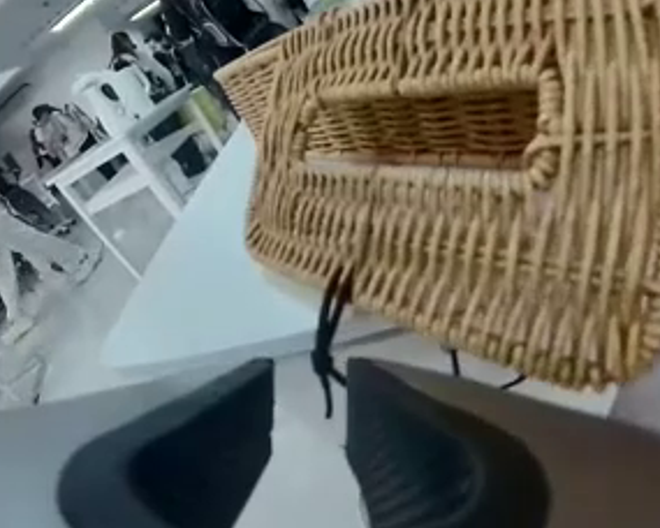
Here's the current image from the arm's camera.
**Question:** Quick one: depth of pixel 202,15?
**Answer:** roughly 55.6 inches

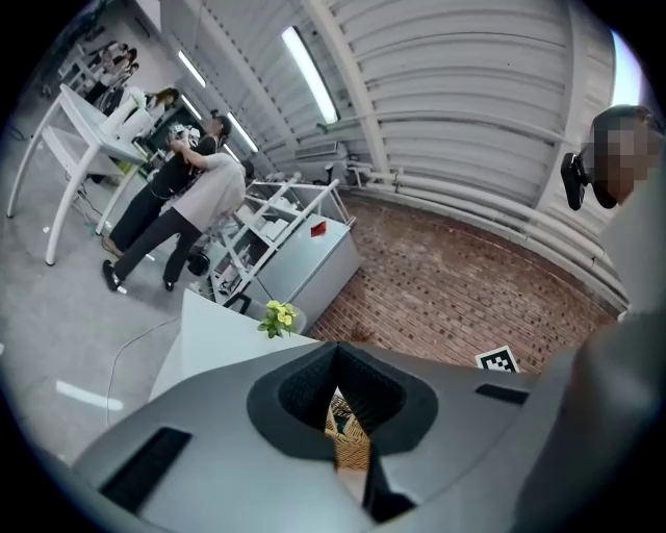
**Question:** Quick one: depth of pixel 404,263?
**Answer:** roughly 62.6 inches

